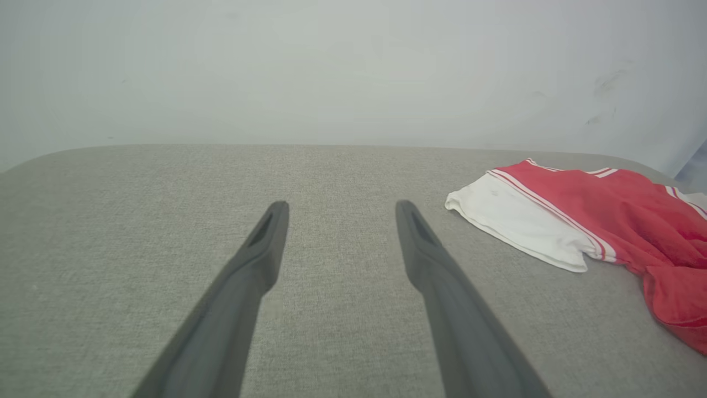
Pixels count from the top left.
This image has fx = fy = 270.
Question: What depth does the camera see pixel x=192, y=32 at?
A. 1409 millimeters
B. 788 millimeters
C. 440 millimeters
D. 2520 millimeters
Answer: C

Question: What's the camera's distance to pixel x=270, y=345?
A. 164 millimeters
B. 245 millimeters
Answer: A

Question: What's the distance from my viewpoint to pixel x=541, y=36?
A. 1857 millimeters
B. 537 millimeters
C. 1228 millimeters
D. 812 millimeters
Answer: B

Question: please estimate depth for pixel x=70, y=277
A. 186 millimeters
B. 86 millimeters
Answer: A

